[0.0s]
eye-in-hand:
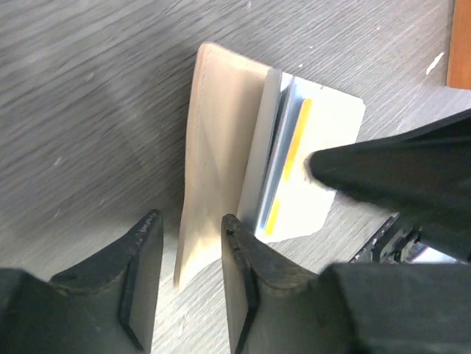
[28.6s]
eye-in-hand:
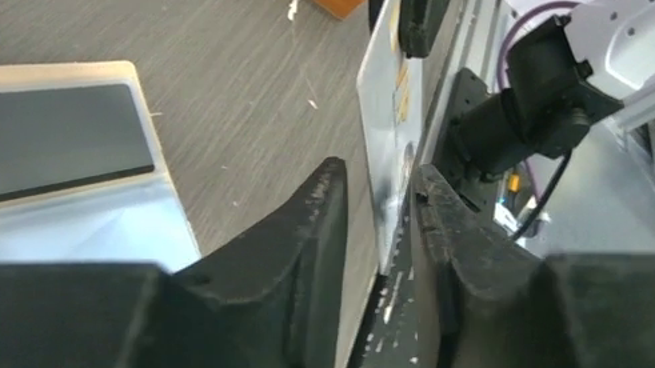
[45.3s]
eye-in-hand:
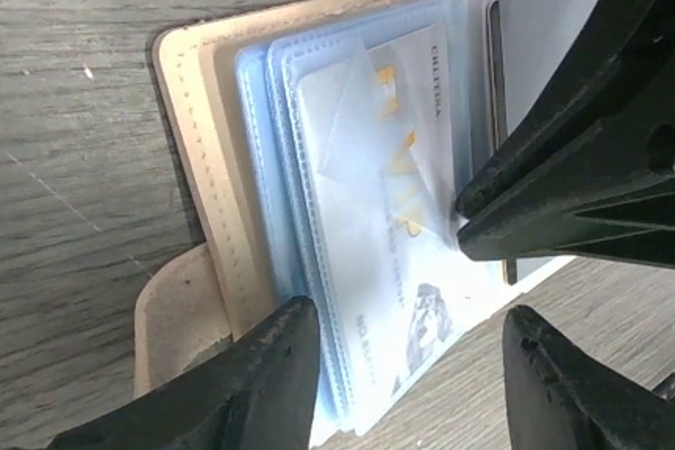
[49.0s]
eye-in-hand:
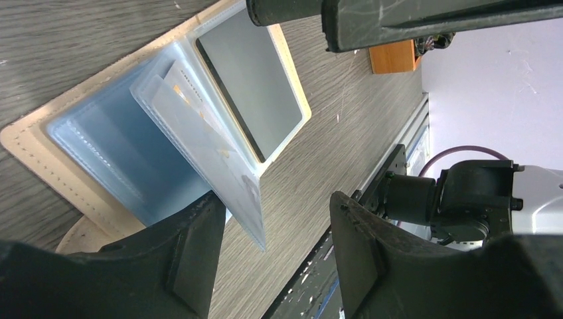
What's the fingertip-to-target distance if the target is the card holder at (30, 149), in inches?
I'd put it at 4.0 in.
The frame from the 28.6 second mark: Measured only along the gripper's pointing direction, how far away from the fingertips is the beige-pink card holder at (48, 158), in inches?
Approx. 2.9 in.
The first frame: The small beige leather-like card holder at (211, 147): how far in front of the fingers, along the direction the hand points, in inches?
Around 0.9 in to go.
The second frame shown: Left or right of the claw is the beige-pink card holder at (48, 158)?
Looks like left.
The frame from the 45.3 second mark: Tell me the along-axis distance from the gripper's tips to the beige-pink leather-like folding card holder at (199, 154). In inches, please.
Looks like 0.5 in.
